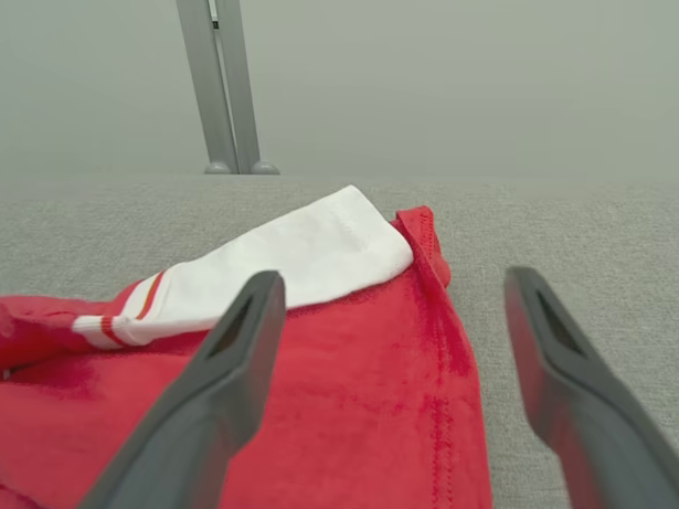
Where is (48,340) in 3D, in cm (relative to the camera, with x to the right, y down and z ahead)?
(-10.4, 3.1, 20.2)

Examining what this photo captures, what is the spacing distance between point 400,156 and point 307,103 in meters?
0.15

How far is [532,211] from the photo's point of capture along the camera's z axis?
1.254ft

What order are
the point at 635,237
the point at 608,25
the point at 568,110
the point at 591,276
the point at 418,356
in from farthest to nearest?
the point at 568,110, the point at 608,25, the point at 635,237, the point at 591,276, the point at 418,356

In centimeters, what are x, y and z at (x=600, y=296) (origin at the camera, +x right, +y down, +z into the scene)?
(14.4, 2.3, 29.3)

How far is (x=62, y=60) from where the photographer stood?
745mm

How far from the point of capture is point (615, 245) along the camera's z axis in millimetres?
338

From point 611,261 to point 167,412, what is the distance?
30.8 centimetres

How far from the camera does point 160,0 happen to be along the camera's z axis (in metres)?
0.69

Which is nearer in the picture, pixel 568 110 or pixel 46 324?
pixel 46 324

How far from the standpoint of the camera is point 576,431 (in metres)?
0.07

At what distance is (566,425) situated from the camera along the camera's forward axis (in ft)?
0.25

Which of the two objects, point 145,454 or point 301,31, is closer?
point 145,454

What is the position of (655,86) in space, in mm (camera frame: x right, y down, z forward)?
(419, -222, 690)

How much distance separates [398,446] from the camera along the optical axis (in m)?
0.20

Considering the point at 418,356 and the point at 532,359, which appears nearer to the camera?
the point at 532,359

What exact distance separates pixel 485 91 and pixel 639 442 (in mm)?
712

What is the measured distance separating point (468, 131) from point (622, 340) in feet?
1.74

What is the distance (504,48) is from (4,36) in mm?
657

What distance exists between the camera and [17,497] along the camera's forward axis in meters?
0.18

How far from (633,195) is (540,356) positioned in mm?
374

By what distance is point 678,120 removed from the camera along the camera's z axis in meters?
0.71

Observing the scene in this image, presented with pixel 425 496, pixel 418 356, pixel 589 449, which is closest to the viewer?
pixel 589 449
